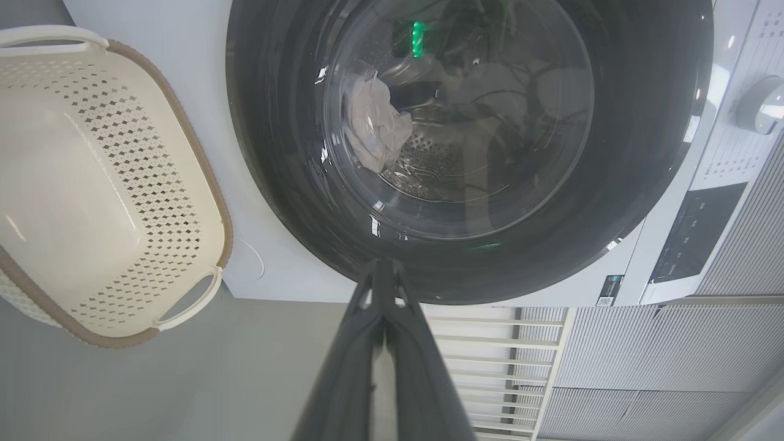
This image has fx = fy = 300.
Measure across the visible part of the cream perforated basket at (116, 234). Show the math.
True span ≈ 29.0 cm
Edges: (116, 42), (116, 346)
Span in the image = 346 − 42 = 304 px
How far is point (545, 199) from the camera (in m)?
0.335
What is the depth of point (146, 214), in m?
0.404
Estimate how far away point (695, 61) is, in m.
0.223
